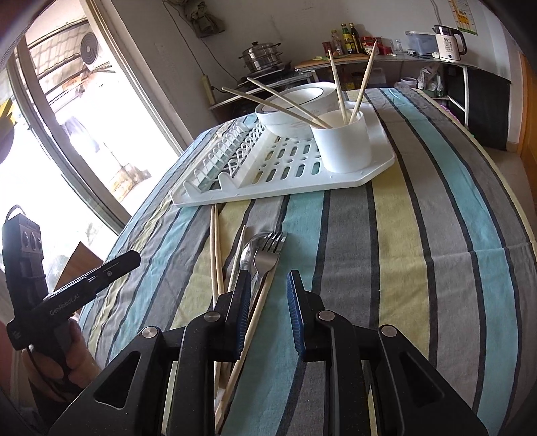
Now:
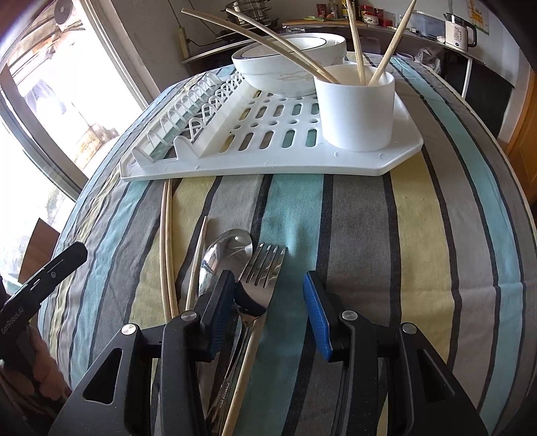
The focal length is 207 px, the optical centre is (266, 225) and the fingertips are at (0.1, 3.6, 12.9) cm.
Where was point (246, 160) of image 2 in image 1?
[271, 187]
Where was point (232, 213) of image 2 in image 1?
[263, 222]
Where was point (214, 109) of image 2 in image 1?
[246, 152]
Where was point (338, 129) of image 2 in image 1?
[330, 159]
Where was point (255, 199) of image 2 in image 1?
[278, 211]
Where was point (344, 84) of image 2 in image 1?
[332, 127]
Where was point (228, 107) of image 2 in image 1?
[256, 150]
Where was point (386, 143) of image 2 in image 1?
[367, 163]
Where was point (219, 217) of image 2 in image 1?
[254, 225]
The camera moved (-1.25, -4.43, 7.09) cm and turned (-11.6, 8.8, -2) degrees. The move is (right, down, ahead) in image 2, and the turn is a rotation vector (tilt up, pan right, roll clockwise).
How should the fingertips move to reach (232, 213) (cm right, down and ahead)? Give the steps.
Match in image 1: (263, 222)
Lens distortion: small
Corrected for the turn = (263, 222) rotated by (11.6, -8.8, 2) degrees = (231, 178)
Parallax in y = 178 − 213 = -35 px
Pixels from centre = 178 − 225 = -47 px
Depth = (focal length × move down − pixels from centre × move ahead) / parallax = (207 × (-4.43) − (-47) × 7.09) / (-35) = (-917.01 − (-333.23)) / (-35) = -583.78 / (-35) = 16.7 cm
Right of the camera = (x − centre x) × depth / focal length = (232 − 266) × 16.7 / 207 = -2.7 cm
Down from the camera = (y − centre y) × depth / focal length = (213 − 225) × 16.7 / 207 = -1.0 cm
From the fingertips = (right, down, depth) − fingertips = (-2.7, -1.0, 16.7) − (0.1, 3.6, 12.9) = (-2.8, -4.6, 3.8) cm
Between the fingers? no
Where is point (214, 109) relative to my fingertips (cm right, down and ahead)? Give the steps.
Match in image 1: (246, 152)
Lens distortion: too large to triangulate
Depth ≈ 23.0 cm
Right of the camera ≈ -6.7 cm
Down from the camera ≈ -14.9 cm
From the fingertips = (right, down, depth) − fingertips = (-6.7, -14.9, 23.0) − (0.1, 3.6, 12.9) = (-6.8, -18.5, 10.1) cm
Between the fingers? no
